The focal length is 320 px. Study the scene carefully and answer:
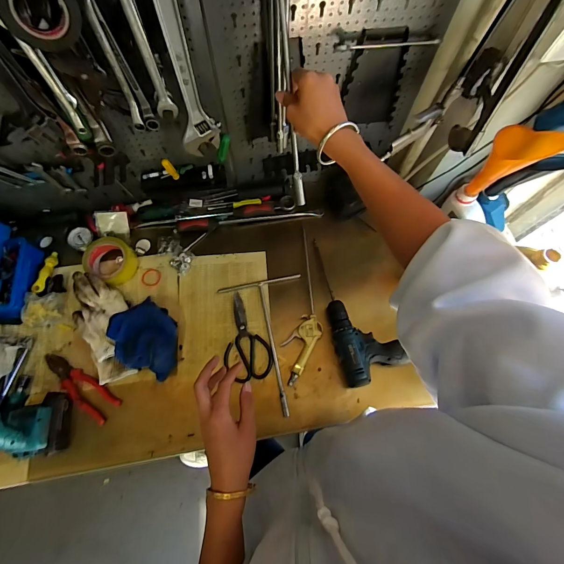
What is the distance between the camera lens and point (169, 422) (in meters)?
0.658

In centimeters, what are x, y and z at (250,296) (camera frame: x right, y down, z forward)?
(-7.4, 3.5, 75.4)

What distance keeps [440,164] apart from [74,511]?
1.835 metres

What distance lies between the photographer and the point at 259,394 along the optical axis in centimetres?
68.9

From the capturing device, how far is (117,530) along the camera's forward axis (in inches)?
50.12

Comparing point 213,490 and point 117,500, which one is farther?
point 117,500

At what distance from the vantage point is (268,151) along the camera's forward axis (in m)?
0.760

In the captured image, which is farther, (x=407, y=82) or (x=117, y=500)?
(x=117, y=500)

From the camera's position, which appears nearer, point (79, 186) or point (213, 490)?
point (213, 490)

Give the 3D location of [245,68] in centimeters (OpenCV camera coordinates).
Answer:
(-6.2, -36.7, 55.1)

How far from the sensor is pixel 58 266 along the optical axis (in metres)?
0.766

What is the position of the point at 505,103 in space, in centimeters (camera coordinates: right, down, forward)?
(41.7, -33.2, 59.8)

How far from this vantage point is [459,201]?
26.71 inches

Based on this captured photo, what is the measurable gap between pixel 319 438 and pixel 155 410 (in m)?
0.337

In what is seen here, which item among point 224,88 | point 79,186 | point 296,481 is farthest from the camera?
point 79,186

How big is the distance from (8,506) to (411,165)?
6.444ft

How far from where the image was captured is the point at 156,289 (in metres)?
0.758

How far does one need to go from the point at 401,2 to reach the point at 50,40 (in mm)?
500

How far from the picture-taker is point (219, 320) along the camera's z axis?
28.99 inches

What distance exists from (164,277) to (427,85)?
72.1cm

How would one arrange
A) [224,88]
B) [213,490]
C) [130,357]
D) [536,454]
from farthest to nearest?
[130,357]
[224,88]
[213,490]
[536,454]

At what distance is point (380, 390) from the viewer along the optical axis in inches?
26.82

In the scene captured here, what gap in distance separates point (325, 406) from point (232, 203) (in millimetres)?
531
